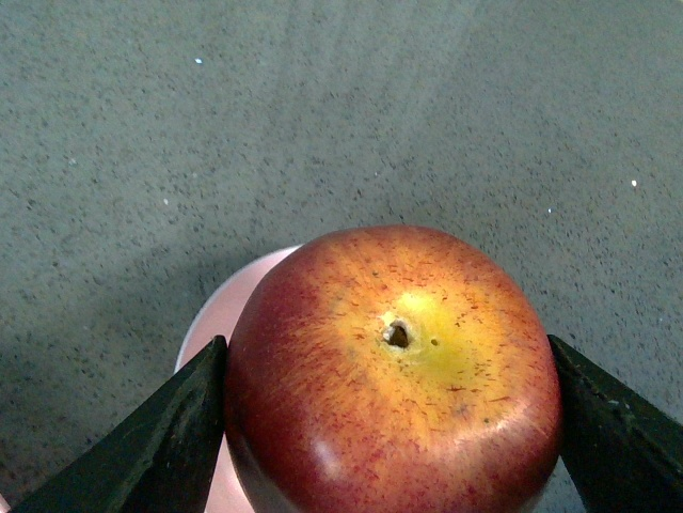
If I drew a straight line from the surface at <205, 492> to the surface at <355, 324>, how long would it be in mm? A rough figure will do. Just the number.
45
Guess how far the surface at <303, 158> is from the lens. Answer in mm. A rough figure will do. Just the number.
250
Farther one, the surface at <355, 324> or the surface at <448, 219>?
surface at <448, 219>
